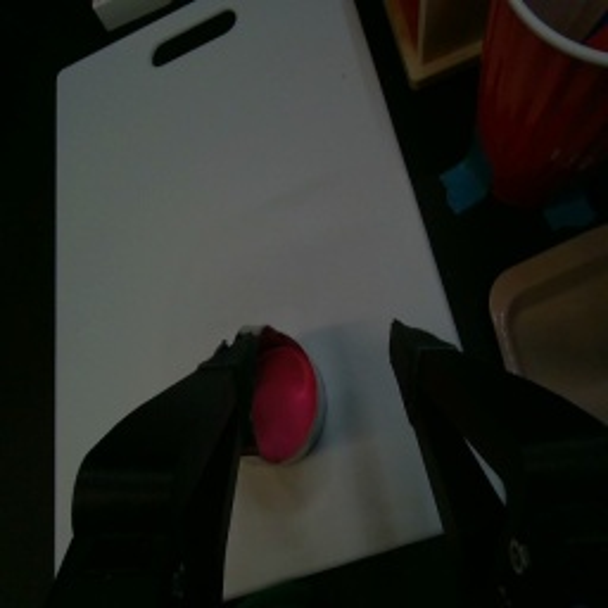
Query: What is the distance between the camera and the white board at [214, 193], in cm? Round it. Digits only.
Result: 27
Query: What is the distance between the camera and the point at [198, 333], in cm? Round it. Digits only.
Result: 25
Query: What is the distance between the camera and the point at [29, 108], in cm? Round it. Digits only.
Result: 35
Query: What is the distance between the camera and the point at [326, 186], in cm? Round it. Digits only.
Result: 25
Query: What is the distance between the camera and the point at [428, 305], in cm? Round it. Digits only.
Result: 22
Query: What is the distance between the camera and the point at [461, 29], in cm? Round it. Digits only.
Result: 24
